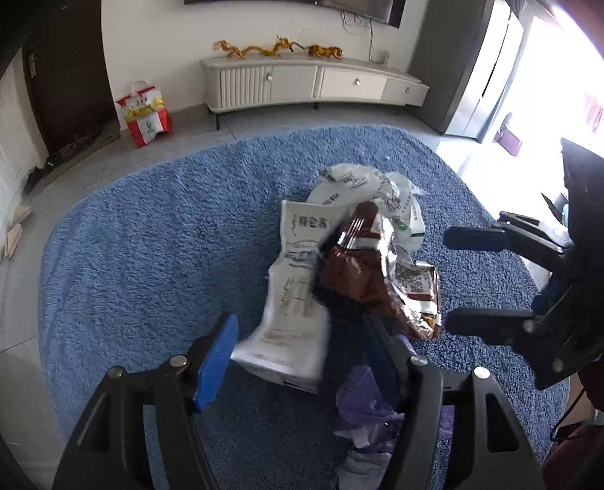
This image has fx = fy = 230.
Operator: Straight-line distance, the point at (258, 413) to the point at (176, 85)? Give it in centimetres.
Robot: Approx. 158.4 centimetres
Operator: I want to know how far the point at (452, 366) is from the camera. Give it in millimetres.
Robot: Approx. 153 millimetres
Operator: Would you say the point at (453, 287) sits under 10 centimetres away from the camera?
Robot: No
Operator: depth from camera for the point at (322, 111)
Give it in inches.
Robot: Approx. 55.1 inches
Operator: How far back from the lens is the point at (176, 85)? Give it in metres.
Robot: Approx. 0.978 metres
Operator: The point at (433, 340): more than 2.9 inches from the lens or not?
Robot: Yes
